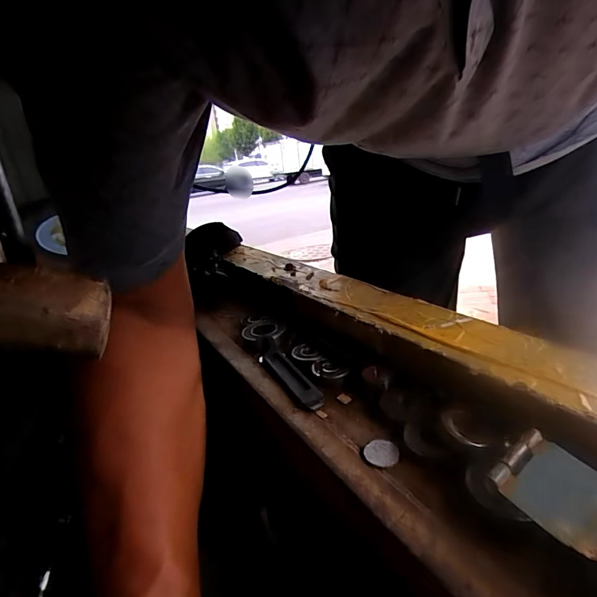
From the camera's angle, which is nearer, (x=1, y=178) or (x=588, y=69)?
(x=588, y=69)

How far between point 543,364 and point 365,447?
0.337 ft

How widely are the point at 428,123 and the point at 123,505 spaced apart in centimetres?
29.7

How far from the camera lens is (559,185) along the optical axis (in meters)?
0.42

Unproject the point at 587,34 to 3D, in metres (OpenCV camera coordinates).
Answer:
(0.164, -0.149, 0.222)

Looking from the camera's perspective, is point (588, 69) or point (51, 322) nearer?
point (51, 322)

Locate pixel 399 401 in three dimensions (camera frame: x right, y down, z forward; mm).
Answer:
(61, 62, 236)

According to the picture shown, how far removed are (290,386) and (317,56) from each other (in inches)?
7.83

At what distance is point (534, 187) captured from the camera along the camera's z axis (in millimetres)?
439

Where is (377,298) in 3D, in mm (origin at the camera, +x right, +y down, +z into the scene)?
(63, 0, 311)

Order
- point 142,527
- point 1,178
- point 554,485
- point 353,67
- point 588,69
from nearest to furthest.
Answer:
point 554,485, point 353,67, point 142,527, point 588,69, point 1,178

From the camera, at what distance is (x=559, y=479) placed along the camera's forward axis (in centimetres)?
14.6

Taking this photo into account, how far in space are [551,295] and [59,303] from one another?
0.46 metres

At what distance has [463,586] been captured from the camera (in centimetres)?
14.5

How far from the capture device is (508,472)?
5.94 inches

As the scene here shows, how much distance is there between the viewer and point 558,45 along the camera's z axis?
22.7 centimetres

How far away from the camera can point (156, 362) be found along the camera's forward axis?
262 mm

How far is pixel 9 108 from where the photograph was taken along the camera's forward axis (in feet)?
2.27

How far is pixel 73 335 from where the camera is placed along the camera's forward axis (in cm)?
15.3

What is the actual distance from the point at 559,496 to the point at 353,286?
222mm

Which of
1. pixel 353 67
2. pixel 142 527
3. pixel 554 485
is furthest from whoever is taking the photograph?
pixel 142 527

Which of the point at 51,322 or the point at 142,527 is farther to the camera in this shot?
the point at 142,527

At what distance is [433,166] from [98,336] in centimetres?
40.5
